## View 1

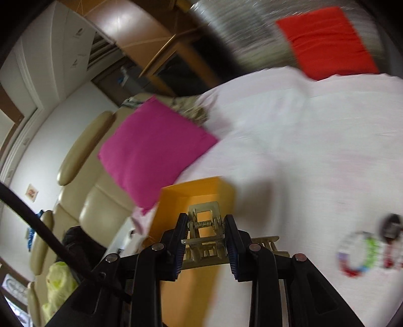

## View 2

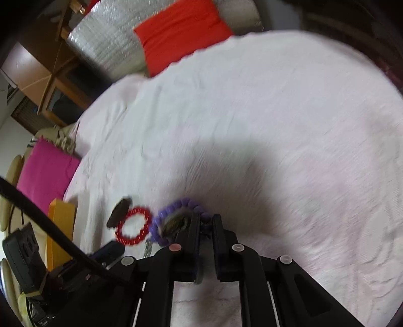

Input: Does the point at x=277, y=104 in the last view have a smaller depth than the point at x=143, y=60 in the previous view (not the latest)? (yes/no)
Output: Yes.
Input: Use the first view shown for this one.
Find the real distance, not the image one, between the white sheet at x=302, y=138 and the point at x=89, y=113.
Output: 178.5 inches.
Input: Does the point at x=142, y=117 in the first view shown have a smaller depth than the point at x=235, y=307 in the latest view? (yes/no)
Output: No.
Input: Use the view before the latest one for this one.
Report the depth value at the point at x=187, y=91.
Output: 35.3 inches.
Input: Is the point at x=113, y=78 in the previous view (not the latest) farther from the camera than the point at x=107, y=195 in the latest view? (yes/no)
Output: Yes.
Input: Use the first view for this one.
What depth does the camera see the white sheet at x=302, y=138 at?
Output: 11.6 inches.
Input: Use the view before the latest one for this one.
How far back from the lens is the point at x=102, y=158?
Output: 21.9 inches.
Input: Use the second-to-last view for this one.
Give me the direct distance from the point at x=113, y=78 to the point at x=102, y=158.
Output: 178.0 inches.
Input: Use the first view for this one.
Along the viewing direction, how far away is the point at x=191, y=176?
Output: 19.6 inches.
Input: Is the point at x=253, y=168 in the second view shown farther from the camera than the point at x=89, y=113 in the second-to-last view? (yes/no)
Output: No.
